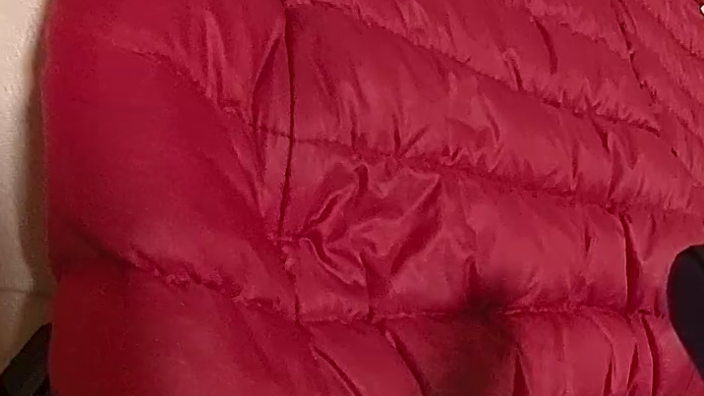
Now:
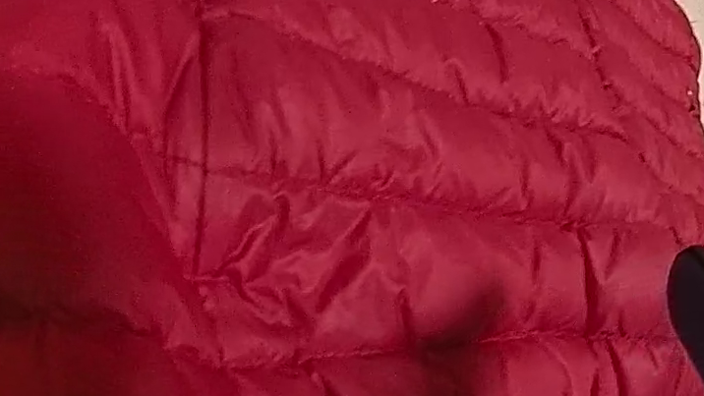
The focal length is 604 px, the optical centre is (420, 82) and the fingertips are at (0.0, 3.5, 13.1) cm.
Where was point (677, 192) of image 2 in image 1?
out of view
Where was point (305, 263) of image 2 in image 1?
[380, 229]
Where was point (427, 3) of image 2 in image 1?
out of view
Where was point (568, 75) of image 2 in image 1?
[609, 71]
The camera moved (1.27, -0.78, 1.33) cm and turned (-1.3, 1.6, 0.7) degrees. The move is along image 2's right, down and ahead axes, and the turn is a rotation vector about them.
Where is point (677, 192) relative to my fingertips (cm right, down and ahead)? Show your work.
In image 1: out of view, so can't triangulate
Depth ≈ 27.3 cm
Right of the camera ≈ 12.6 cm
Down from the camera ≈ 5.4 cm
From the fingertips = (right, down, depth) - fingertips = (12.6, 5.4, 27.3) - (0.0, 3.5, 13.1) = (12.6, 1.9, 14.2) cm
Between the fingers? no
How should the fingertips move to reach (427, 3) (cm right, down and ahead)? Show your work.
In image 1: out of view, so can't triangulate
Depth ≈ 17.9 cm
Right of the camera = (x - centre x) · depth / focal length = (427 - 420) · 17.9 / 604 = 0.2 cm
Down from the camera = (y - centre y) · depth / focal length = (3 - 82) · 17.9 / 604 = -2.3 cm
From the fingertips = (right, down, depth) - fingertips = (0.2, -2.3, 17.9) - (0.0, 3.5, 13.1) = (0.2, -5.8, 4.8) cm
Between the fingers? no
